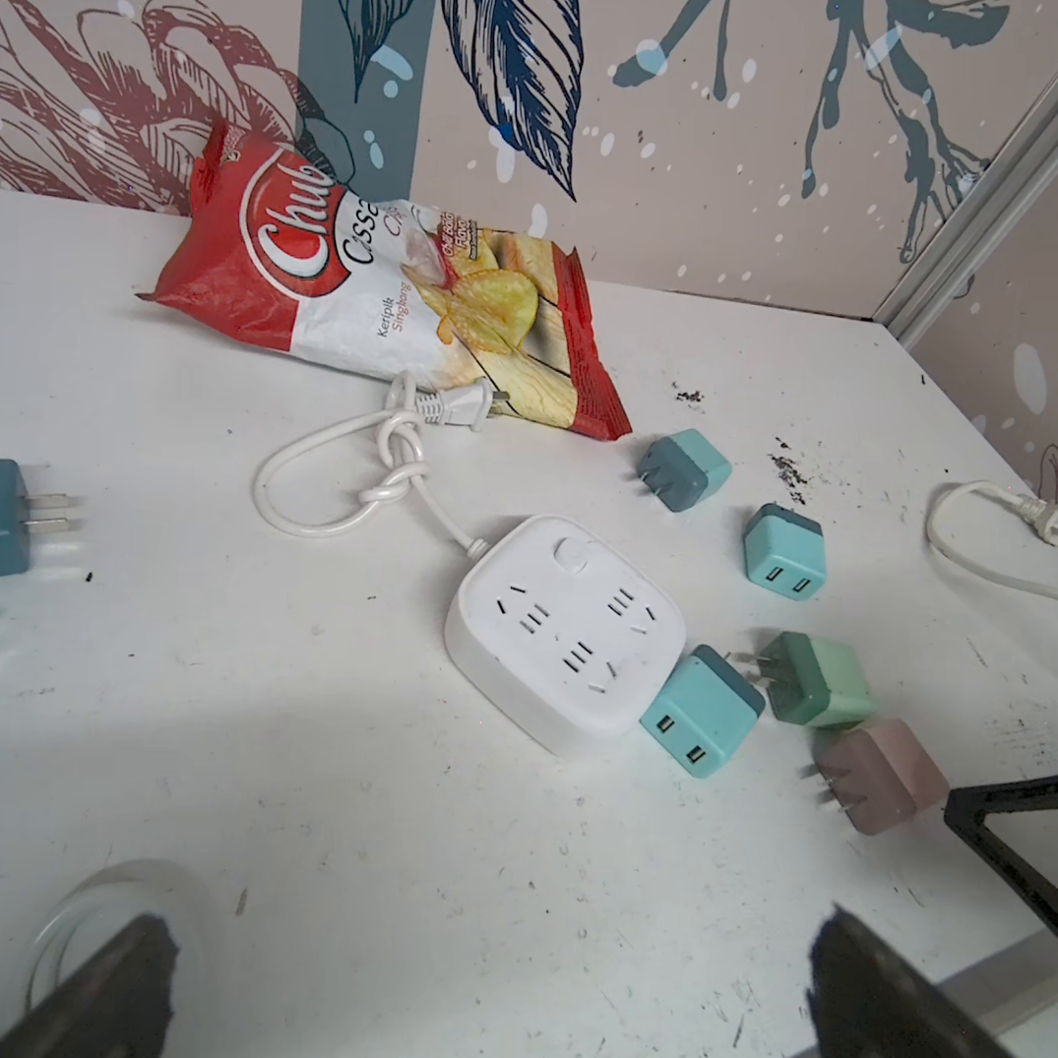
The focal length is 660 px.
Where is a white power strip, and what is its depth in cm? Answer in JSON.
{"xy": [567, 632], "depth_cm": 30.0}
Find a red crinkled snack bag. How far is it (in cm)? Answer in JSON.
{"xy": [350, 282], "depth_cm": 37.3}
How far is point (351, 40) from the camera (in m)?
0.436
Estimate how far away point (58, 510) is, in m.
0.294
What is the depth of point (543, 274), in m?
0.474
